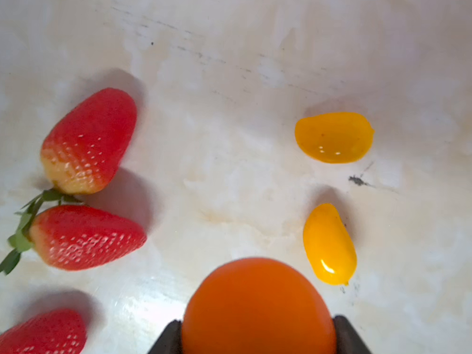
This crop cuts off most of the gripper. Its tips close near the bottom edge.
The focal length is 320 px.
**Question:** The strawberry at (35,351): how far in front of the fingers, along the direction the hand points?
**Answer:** 4.9 cm

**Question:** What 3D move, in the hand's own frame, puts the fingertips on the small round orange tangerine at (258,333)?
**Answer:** 0.1 cm to the left; 1.8 cm up; 1.2 cm back

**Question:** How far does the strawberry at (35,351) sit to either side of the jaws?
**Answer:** 12.5 cm to the left

